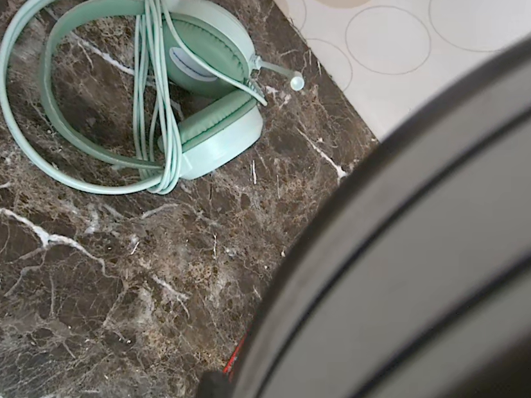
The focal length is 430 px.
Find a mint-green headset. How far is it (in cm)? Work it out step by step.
Location: (190, 40)
Opposite edges: (29, 0), (221, 165)
Size in the image = √((221 - 29)² + (165 - 0)²) = 253 px
Actual size ≈ 20.8 cm
Distance = focal length × actual size / size in the image = 430 × 20.8 / 253 = 35.4 cm
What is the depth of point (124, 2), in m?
0.37
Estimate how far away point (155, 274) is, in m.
0.42
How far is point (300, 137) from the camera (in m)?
0.57
